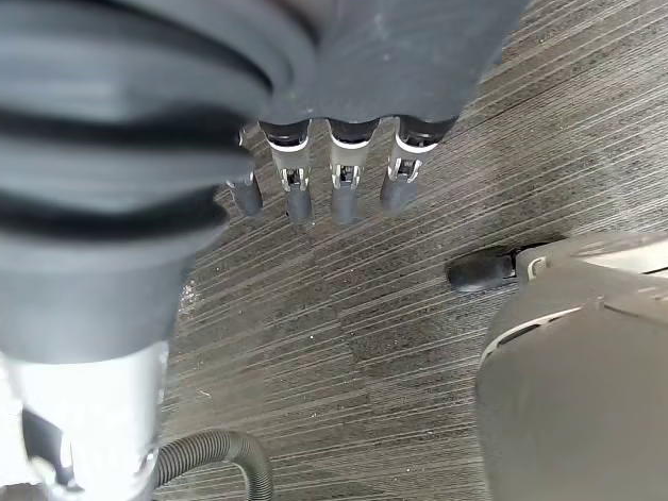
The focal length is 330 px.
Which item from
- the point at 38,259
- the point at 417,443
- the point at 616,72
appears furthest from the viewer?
the point at 417,443

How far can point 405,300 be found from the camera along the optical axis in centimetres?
63.8

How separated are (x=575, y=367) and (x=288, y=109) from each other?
0.572 feet

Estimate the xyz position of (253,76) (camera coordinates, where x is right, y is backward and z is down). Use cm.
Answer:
(-1.5, -6.2, -3.2)

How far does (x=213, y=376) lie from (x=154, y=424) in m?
0.764

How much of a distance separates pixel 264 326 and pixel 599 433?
646 mm

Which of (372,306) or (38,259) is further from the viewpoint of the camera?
(372,306)

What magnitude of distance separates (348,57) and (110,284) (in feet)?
0.220

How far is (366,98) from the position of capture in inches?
3.63

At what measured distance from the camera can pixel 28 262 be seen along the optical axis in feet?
0.162

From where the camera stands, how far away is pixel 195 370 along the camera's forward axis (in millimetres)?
777

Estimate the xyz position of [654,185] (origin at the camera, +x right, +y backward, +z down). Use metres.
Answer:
(0.477, -0.530, -0.096)

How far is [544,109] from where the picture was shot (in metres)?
0.562

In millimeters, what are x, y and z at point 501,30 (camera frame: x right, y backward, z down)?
(37, -80, -49)

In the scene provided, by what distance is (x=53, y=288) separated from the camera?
5.2 cm

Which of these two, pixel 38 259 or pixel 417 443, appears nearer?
pixel 38 259

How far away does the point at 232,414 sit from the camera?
0.756 m

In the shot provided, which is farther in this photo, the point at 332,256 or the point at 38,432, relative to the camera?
the point at 332,256

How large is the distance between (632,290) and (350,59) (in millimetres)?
206

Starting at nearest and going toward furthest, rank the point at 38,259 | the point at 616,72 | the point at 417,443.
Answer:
the point at 38,259
the point at 616,72
the point at 417,443

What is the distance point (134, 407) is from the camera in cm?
7.2

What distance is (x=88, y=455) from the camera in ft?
0.227

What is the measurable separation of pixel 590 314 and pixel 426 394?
1.688ft
